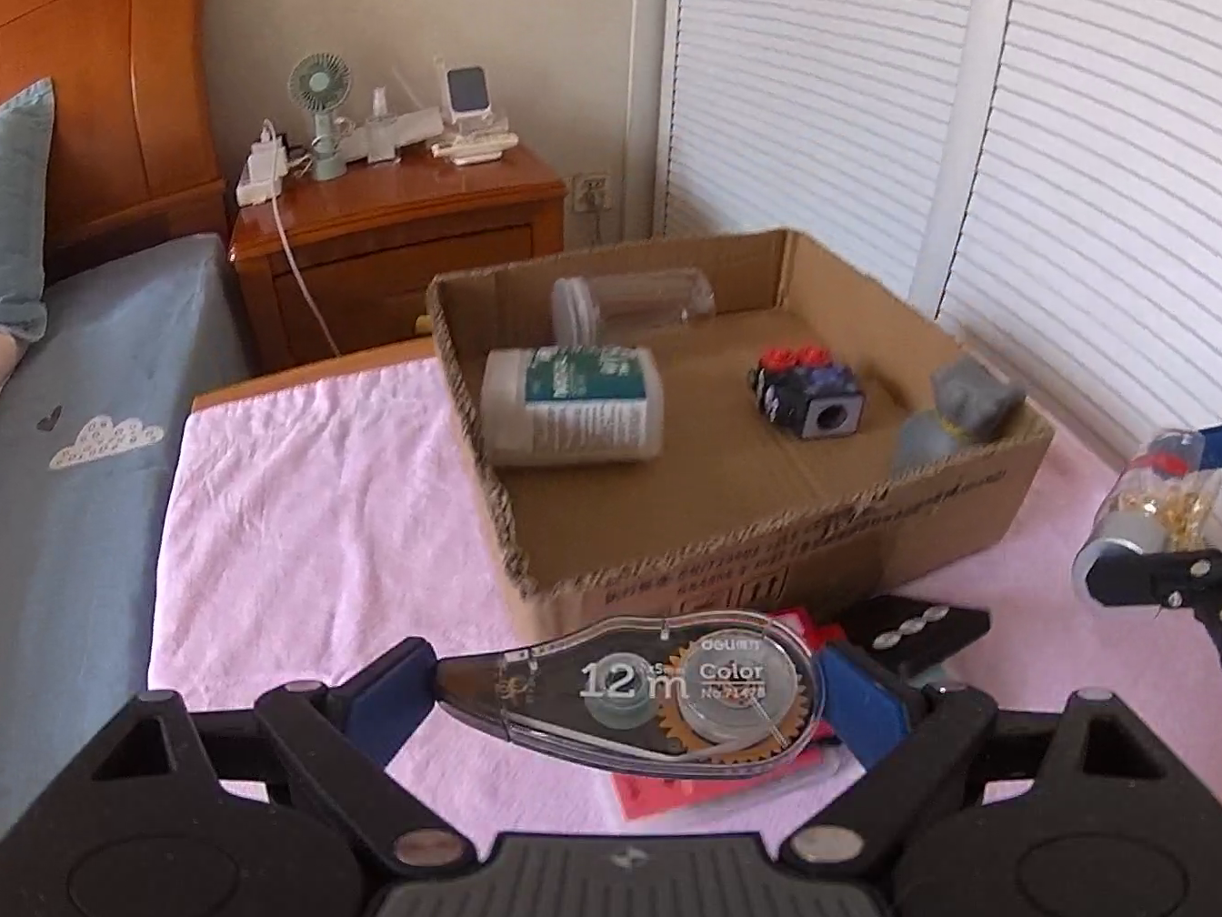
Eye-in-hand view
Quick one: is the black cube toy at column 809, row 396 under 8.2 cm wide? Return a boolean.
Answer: True
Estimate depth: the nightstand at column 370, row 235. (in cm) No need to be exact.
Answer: The depth is 81 cm.
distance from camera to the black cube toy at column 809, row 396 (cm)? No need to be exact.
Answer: Roughly 33 cm.
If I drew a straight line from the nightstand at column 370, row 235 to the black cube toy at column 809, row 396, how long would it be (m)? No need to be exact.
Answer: roughly 0.70 m
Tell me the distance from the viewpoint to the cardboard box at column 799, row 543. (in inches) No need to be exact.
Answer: Estimated at 9 in.
